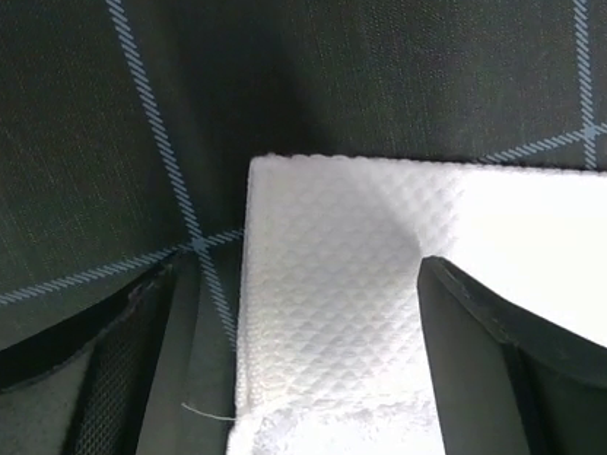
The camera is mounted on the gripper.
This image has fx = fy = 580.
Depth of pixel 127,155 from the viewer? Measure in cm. about 14.0 centimeters
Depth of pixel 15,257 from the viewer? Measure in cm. about 14.8 centimeters
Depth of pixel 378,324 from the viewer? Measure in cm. about 16.7 centimeters
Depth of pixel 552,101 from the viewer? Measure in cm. about 14.6 centimeters
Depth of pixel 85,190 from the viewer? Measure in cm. about 14.3 centimeters
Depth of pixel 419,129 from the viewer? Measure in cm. about 14.5 centimeters
